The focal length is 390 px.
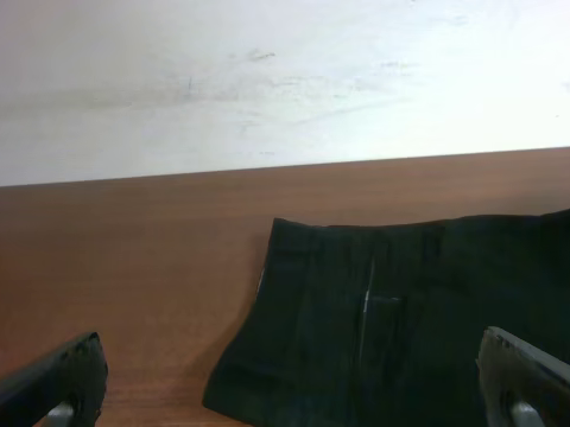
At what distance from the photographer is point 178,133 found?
1.997ft

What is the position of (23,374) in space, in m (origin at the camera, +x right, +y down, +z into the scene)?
(-0.048, 0.030, 0.071)

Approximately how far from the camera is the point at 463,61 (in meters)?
0.547

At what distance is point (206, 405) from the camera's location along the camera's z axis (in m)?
0.272

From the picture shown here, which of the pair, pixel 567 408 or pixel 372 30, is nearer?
pixel 567 408

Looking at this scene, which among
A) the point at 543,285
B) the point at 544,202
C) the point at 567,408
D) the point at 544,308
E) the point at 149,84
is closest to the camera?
the point at 567,408

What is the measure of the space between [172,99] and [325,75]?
0.231m

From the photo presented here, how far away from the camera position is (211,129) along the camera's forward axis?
60.5 cm

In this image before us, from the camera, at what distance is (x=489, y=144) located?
610 mm

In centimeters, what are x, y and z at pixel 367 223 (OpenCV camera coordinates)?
(10.0, 1.2, 46.3)

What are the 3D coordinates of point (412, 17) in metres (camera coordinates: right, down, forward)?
(0.175, -0.269, 0.521)

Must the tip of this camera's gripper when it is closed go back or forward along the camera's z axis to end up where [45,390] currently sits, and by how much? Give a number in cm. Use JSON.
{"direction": "back", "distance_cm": 2.1}

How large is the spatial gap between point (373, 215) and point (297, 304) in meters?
0.180

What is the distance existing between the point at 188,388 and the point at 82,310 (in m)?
0.154

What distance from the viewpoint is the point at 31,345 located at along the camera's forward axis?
1.110 ft

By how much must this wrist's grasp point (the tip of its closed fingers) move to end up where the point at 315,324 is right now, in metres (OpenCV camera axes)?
(0.025, 0.061, 0.234)

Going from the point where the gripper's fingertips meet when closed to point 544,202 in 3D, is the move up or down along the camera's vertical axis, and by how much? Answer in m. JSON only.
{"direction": "up", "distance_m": 0.048}

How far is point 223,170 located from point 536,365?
59.5 centimetres

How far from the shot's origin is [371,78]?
1.846 ft

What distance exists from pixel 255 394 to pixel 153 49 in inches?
19.00

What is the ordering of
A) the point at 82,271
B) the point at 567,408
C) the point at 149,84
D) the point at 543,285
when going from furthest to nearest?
the point at 149,84
the point at 82,271
the point at 543,285
the point at 567,408

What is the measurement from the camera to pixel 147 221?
20.29 inches

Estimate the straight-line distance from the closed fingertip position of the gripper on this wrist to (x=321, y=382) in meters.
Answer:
0.207

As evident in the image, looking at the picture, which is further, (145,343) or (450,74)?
(450,74)

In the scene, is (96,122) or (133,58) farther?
(96,122)

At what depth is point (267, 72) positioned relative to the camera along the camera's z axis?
0.561 meters

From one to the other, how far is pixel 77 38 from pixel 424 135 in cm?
53.0
